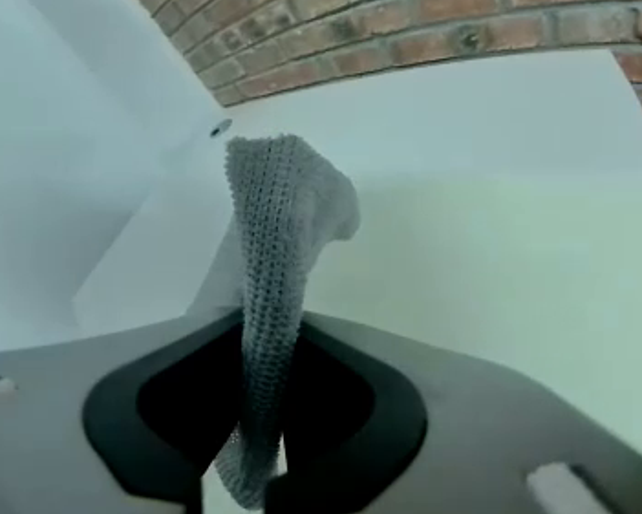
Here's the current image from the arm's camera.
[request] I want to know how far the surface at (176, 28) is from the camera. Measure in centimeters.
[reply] 41.9 centimeters.
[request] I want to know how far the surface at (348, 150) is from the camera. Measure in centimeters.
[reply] 35.8 centimeters.
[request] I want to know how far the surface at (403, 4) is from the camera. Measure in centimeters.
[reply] 27.9 centimeters.
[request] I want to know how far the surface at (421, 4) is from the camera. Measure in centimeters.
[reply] 27.1 centimeters.
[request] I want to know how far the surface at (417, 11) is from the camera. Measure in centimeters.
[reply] 28.2 centimeters.
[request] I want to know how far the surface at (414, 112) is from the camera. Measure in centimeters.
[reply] 33.4 centimeters.
